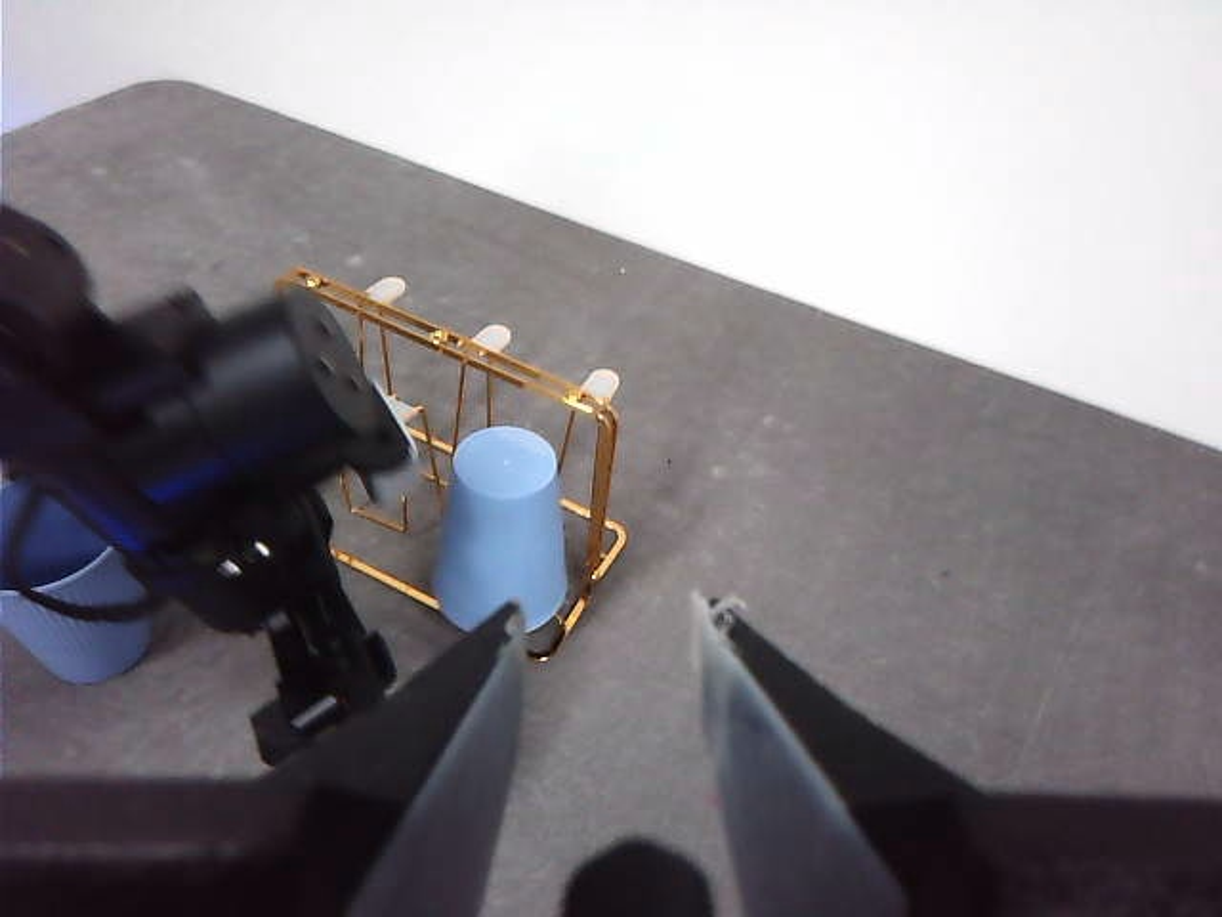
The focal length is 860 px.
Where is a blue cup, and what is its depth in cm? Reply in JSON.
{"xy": [503, 526], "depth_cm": 45.1}
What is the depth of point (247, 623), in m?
0.337
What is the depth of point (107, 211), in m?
0.805
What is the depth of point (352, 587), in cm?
56.2
